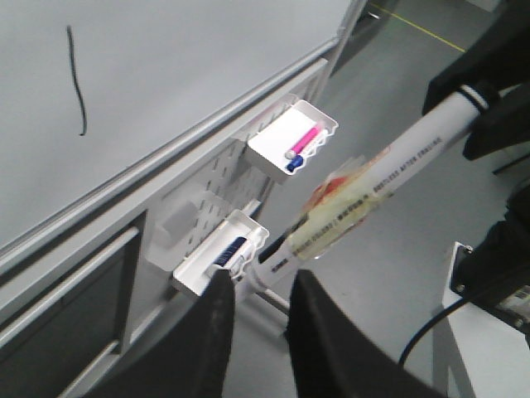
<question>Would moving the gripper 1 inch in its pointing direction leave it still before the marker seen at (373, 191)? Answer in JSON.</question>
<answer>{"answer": true}</answer>
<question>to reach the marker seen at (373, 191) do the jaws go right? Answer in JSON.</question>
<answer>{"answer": true}</answer>
